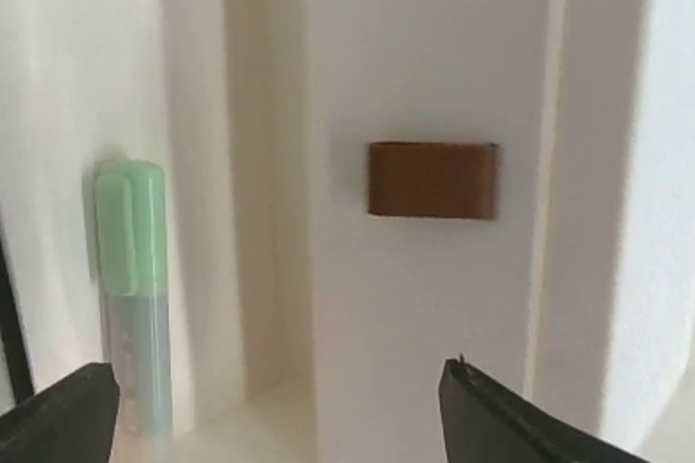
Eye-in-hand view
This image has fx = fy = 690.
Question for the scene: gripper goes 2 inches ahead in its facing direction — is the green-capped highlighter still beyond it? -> yes
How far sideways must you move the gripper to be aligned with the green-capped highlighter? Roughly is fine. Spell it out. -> left: two inches
